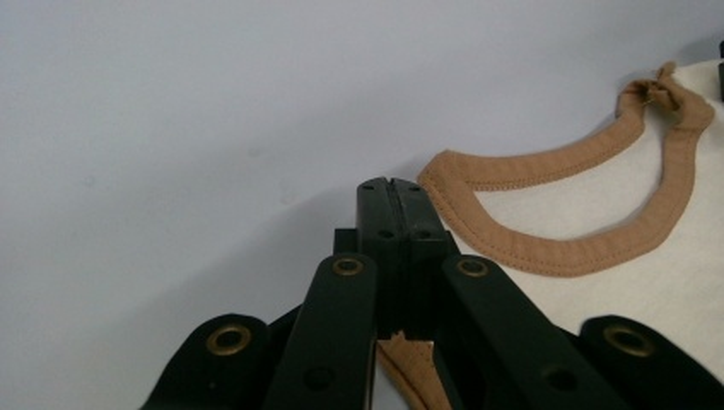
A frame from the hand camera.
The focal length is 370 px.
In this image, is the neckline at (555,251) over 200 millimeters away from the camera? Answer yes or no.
No
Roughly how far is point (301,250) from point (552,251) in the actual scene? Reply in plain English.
The distance separating point (301,250) and point (552,251) is roughly 87 millimeters.
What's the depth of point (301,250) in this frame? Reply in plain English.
From the viewpoint of this photo, point (301,250) is 121 millimeters away.
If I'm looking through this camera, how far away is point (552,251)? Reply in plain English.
The camera sees point (552,251) at a depth of 130 millimeters.
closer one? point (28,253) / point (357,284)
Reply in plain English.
Between point (28,253) and point (357,284), the one closer to the camera is point (357,284).
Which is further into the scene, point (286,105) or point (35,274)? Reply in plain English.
Given point (286,105) and point (35,274), the farther one from the lens is point (286,105).
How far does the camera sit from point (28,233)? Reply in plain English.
The camera is separated from point (28,233) by 113 millimeters.
